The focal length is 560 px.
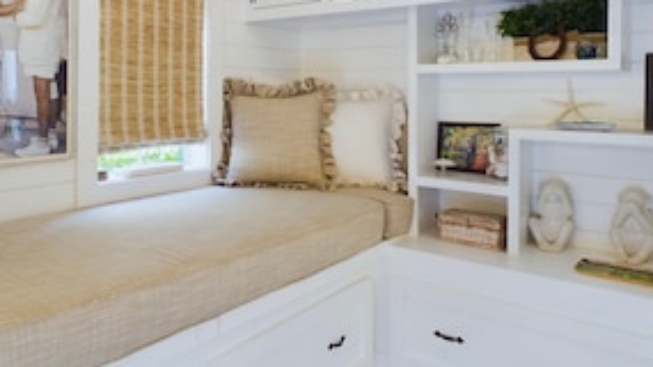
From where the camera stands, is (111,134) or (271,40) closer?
(111,134)

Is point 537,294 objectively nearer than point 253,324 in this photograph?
No

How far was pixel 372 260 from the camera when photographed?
7.60 feet

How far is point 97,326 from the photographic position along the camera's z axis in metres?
1.22

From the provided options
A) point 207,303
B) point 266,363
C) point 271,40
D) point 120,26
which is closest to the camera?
point 207,303

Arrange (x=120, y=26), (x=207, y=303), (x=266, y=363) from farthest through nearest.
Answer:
(x=120, y=26) → (x=266, y=363) → (x=207, y=303)

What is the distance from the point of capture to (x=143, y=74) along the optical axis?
7.58 feet

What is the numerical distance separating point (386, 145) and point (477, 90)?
48cm

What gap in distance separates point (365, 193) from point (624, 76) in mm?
1096

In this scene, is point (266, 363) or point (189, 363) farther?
point (266, 363)

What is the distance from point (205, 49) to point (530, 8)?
144 centimetres

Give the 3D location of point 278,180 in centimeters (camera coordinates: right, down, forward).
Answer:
(-24, -3, 261)

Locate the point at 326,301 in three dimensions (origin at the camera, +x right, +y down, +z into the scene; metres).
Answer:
(-0.02, 0.40, 2.07)

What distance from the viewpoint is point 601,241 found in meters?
2.42

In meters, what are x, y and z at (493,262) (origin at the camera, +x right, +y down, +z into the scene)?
(0.59, 0.27, 2.21)

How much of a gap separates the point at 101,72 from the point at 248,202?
2.64ft

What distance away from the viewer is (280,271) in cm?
177

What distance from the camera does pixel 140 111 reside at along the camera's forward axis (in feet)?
7.62

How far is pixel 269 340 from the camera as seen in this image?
5.91ft

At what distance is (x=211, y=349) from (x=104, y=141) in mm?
1053

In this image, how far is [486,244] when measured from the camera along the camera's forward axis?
237 centimetres

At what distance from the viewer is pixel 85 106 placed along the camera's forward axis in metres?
2.07

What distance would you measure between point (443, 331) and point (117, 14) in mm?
1794
